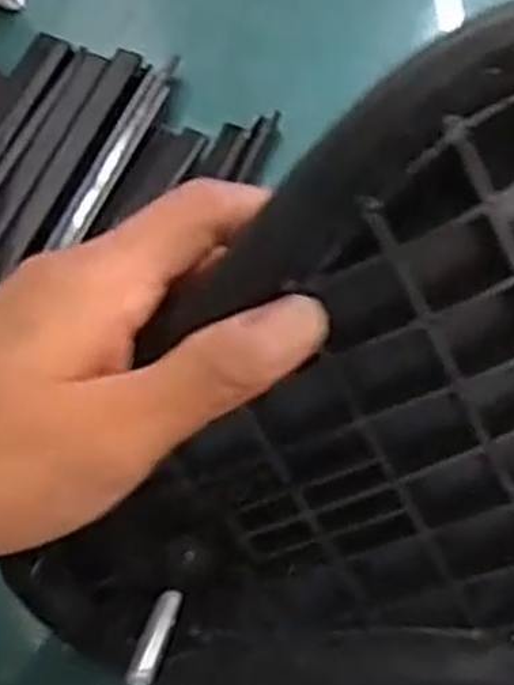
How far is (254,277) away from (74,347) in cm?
4.5

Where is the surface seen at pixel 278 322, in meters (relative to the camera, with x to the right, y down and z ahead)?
(0.005, -0.005, 0.232)

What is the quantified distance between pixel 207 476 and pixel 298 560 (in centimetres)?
3.6

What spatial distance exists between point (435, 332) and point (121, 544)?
0.387 feet

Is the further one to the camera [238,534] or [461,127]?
[238,534]

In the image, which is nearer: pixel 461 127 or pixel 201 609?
pixel 461 127

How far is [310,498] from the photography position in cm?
26.5

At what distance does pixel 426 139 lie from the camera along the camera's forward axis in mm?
217

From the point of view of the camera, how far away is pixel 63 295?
0.753 feet

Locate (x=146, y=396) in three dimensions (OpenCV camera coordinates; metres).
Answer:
(-0.025, 0.013, 0.226)

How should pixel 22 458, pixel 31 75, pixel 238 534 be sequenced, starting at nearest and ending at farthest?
pixel 22 458 < pixel 238 534 < pixel 31 75

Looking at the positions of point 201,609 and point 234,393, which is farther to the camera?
point 201,609

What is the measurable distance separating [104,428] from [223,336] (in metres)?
0.035

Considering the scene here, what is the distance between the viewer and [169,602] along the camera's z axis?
0.261 m

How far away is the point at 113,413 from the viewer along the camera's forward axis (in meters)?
0.223

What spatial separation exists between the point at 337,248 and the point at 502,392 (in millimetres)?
59

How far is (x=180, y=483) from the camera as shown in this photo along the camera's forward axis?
27.7cm

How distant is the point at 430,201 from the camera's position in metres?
0.221

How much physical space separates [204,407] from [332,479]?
0.050 meters

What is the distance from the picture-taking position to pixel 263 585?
0.283m

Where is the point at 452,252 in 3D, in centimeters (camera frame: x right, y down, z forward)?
(4.6, -2.1, 22.7)

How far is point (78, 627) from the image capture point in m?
0.317

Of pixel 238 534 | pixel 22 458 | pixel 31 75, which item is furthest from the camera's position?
pixel 31 75
